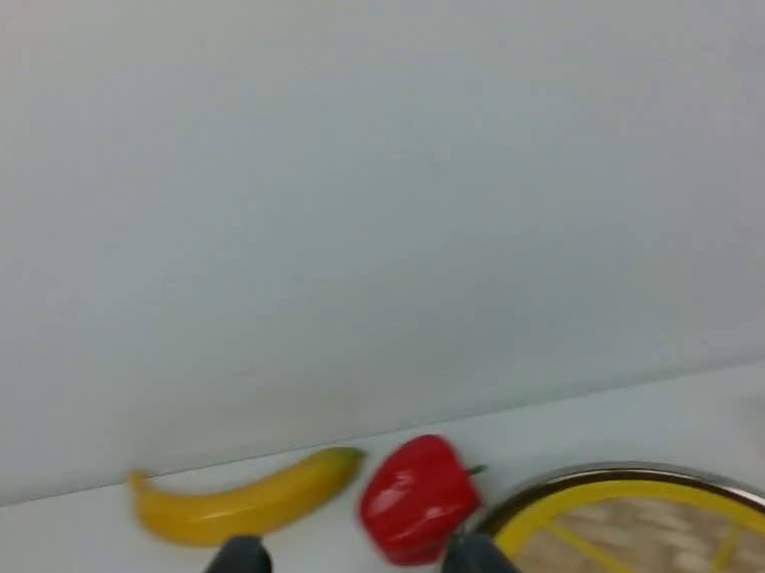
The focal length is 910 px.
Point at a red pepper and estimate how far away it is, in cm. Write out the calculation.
Position in the image: (419, 502)
Opposite edges: (370, 535), (466, 470)
Apparent size = √((466 − 370)² + (535 − 470)²) = 116 px
Physical size ≈ 7.9 cm
Distance = focal length × physical size ÷ apparent size = 910 × 7.9 ÷ 116 = 62.0 cm
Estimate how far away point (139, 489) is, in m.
0.686
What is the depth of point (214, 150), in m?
0.537
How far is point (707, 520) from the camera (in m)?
0.542
